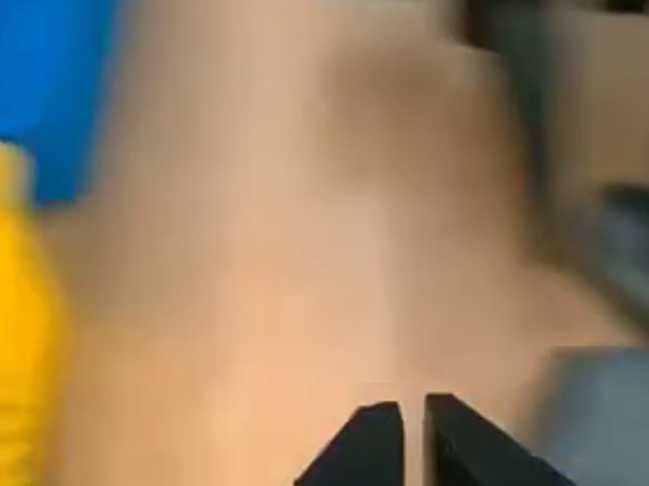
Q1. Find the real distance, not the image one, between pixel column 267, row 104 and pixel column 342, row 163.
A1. ~3.3 centimeters.

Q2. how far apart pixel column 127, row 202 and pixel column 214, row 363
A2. ~5.9 centimeters.

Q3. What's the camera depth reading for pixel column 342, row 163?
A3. ~22.0 centimeters.

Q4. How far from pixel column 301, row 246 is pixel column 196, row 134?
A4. ~5.2 centimeters.

